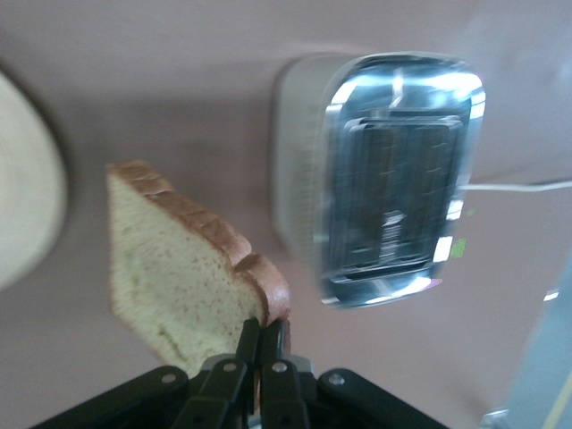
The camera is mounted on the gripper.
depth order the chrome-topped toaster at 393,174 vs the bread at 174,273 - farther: The chrome-topped toaster.
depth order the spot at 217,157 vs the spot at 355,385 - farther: The spot at 217,157.
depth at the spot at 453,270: 0.65 m.
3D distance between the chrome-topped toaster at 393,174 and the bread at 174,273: 0.22 m.
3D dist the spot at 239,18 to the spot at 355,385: 0.40 m.
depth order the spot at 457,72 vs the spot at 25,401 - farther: The spot at 25,401.
